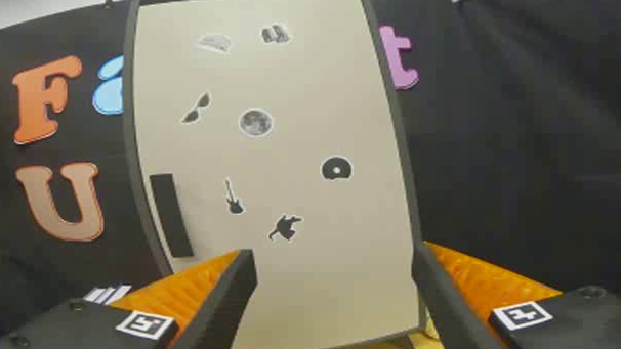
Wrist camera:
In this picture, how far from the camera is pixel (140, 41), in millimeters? 404 millimeters
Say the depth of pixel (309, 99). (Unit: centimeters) 45.7 centimeters
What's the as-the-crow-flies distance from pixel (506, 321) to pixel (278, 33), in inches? 18.8 inches
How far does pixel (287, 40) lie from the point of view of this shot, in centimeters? 44.9 centimeters
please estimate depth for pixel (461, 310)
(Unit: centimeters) 9.4 centimeters
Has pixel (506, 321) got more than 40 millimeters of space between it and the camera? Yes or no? yes
